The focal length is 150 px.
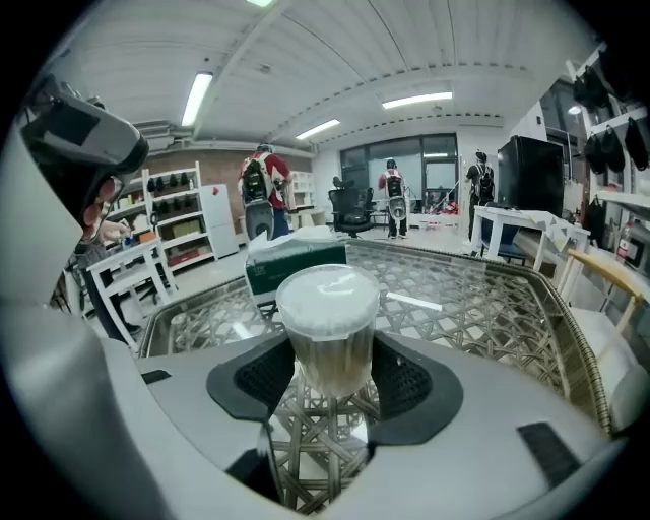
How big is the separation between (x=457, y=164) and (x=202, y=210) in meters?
5.709

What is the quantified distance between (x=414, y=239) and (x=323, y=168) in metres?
3.850

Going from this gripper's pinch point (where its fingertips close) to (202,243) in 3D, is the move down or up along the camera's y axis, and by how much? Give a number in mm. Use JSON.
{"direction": "up", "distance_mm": 369}

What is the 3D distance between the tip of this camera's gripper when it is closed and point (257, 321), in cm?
14.8

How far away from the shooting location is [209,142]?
227.5cm

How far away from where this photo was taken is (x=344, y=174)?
186.57 inches

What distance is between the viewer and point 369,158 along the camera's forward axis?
4099 mm

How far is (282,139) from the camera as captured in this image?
3.574m

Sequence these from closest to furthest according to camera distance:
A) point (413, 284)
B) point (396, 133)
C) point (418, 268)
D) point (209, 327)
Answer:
point (209, 327), point (413, 284), point (418, 268), point (396, 133)

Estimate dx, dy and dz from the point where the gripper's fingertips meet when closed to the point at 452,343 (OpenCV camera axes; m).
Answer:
(0.147, 0.046, 0.031)

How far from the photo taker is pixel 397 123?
302.2cm

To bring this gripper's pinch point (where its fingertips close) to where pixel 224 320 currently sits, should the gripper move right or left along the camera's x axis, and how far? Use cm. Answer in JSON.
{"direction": "left", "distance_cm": 16.2}

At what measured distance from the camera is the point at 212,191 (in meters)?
2.436

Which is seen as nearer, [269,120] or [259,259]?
[259,259]

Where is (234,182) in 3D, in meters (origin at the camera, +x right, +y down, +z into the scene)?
(-2.409, -1.883, 3.200)

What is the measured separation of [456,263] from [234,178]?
441.7cm

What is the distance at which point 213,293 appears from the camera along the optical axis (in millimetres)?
269

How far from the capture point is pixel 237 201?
3.362m

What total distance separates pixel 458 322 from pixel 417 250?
262 millimetres

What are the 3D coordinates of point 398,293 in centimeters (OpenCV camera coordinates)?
(11.4, 5.9, 24.6)

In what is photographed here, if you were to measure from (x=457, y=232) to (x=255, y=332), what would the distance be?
4.069m

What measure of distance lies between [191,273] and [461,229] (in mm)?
5496

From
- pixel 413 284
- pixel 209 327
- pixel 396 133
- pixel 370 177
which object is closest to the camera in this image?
pixel 209 327

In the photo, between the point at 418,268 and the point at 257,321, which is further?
the point at 418,268

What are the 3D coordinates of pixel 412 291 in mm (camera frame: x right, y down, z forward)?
(139, 58, 242)

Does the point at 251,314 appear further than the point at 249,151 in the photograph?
No

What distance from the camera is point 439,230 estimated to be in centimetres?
317.7
